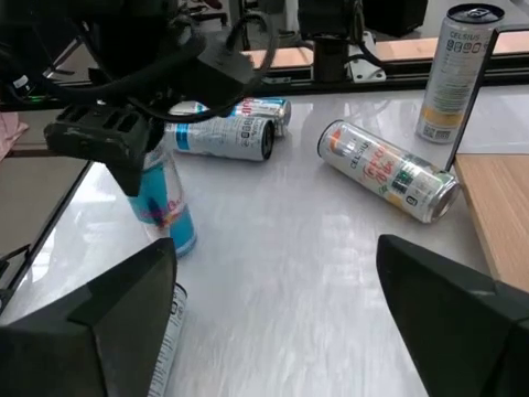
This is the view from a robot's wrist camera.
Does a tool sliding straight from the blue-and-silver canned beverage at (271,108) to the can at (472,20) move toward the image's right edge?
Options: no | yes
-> yes
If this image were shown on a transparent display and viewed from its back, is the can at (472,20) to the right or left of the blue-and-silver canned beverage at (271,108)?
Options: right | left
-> left
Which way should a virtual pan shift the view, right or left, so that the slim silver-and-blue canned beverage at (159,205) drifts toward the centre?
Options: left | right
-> left
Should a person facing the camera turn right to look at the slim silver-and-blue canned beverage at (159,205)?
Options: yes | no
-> yes
